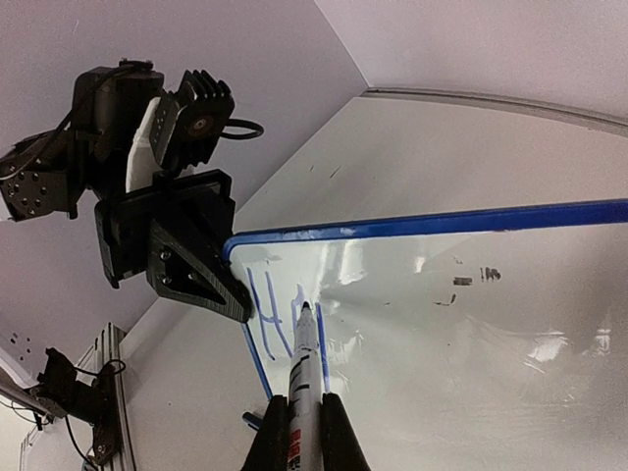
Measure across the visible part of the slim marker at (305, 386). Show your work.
Real size ≈ 1.0 cm
Edge pixels: (288, 386), (321, 386)
Size in the image = 321 − 288 = 33 px
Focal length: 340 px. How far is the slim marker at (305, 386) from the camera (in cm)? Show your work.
Depth = focal length × real size ÷ size in the image = 340 × 1.0 ÷ 33 = 10.3 cm
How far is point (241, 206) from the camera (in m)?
0.662
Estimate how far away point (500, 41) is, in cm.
35.3
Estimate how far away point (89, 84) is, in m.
0.198
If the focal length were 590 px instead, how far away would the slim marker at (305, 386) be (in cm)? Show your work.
Depth = focal length × real size ÷ size in the image = 590 × 1.0 ÷ 33 = 17.9 cm
